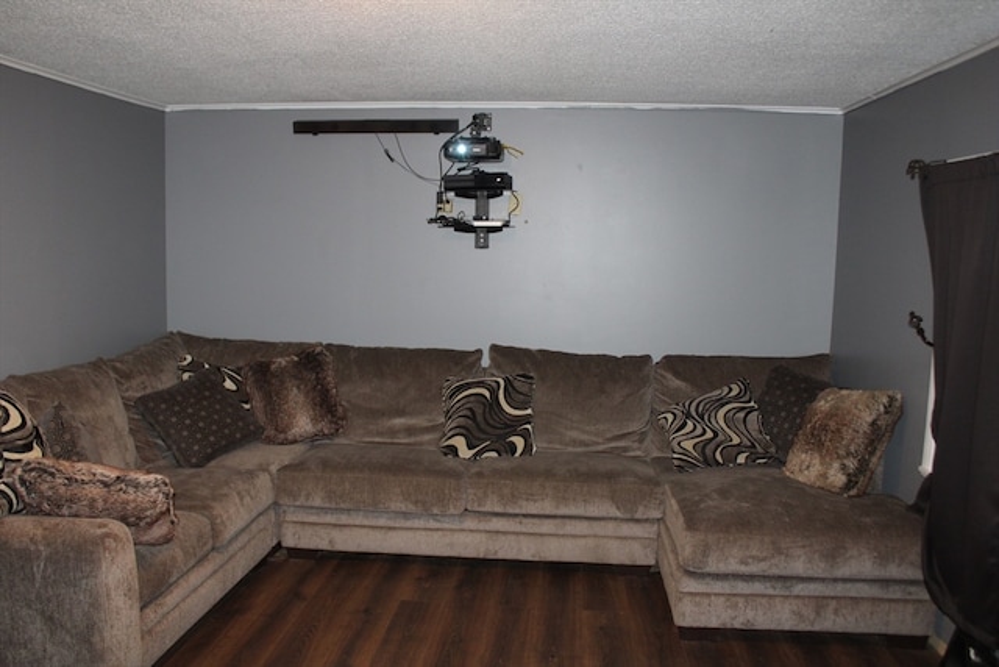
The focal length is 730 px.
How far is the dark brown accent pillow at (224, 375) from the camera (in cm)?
393.2
